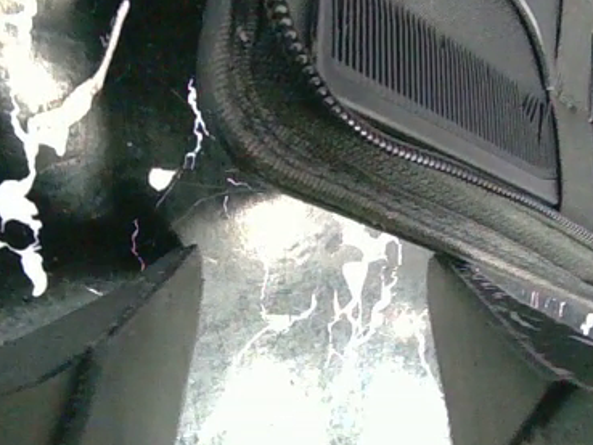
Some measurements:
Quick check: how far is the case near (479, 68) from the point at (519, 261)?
1.9 inches
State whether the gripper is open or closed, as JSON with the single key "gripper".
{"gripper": "open"}
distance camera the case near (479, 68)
5.6 inches
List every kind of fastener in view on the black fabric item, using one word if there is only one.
Zipper
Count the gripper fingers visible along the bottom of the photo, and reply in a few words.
Two gripper fingers
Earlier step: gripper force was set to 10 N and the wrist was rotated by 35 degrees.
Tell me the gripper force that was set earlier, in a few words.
10 N
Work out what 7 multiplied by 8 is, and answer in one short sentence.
Seven multiplied by eight is 56.
